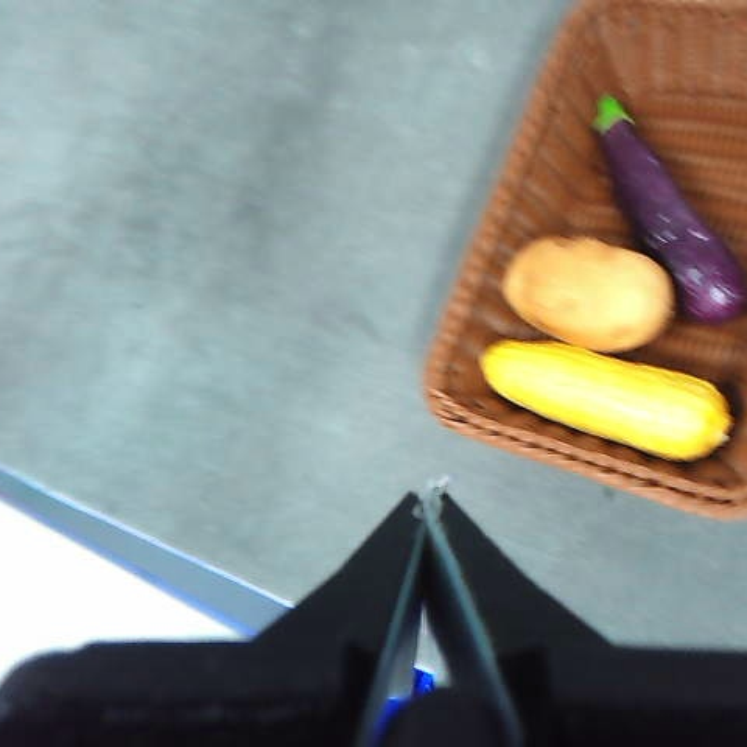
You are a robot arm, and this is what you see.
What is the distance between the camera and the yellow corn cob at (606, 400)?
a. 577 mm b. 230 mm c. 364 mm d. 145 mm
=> c. 364 mm
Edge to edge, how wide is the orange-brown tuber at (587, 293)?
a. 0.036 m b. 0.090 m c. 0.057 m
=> c. 0.057 m
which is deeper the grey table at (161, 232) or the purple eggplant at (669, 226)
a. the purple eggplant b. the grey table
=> b. the grey table
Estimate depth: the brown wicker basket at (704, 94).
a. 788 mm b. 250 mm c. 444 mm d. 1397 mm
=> c. 444 mm
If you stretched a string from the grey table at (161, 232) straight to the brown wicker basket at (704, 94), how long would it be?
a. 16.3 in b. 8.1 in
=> a. 16.3 in
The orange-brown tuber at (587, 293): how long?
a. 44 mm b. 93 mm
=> b. 93 mm
